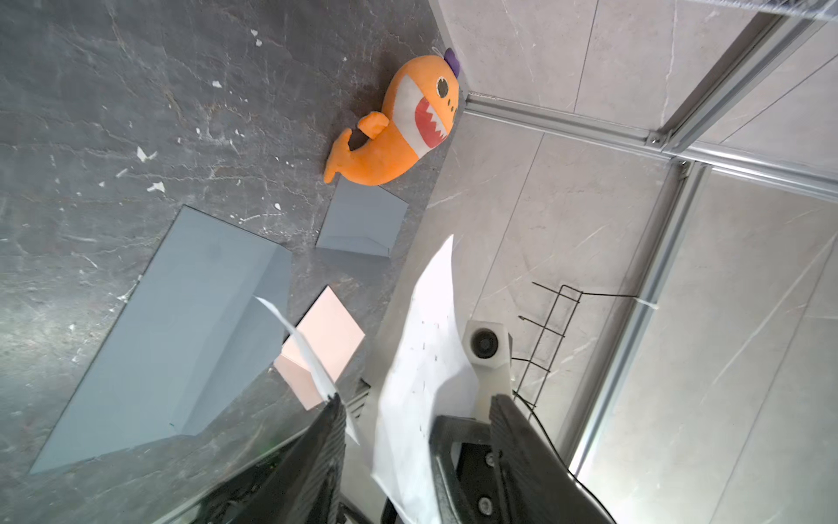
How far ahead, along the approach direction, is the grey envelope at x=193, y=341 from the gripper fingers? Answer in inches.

about 6.4 inches

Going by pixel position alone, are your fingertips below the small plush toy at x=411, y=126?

yes

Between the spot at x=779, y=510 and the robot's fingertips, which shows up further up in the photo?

the robot's fingertips

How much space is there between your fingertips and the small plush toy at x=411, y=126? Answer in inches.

about 14.1 inches

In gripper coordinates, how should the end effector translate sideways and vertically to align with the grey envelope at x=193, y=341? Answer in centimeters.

22.8 centimeters to the left and 12.3 centimeters down

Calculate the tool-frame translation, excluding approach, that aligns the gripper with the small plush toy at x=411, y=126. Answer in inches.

0.3 inches to the left and 2.0 inches up

